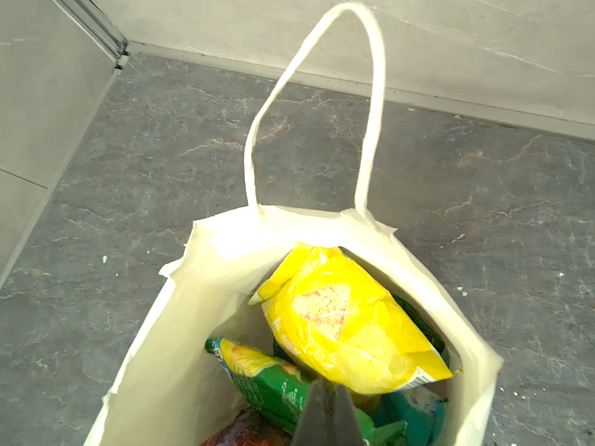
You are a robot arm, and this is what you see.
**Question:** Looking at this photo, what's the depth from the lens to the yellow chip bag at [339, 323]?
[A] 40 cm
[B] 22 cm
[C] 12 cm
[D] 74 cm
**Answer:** [B] 22 cm

